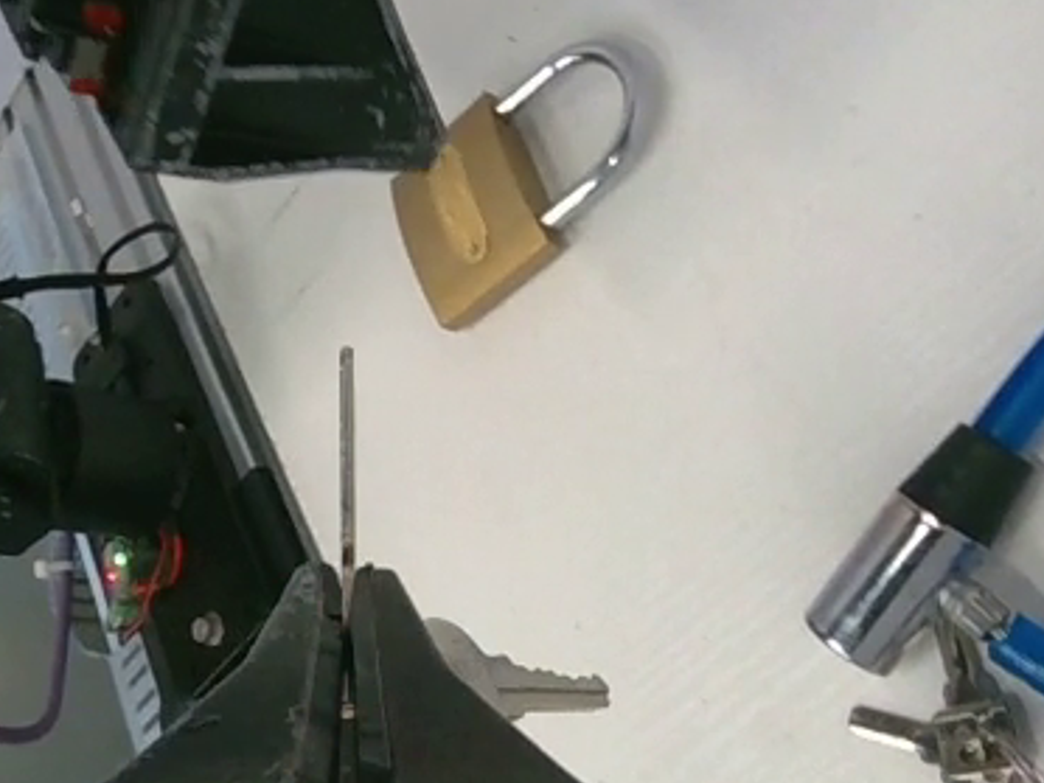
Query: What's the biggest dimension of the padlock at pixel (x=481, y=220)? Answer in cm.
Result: Around 9.8 cm, longest side.
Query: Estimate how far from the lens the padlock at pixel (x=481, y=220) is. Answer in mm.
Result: Estimated at 406 mm.
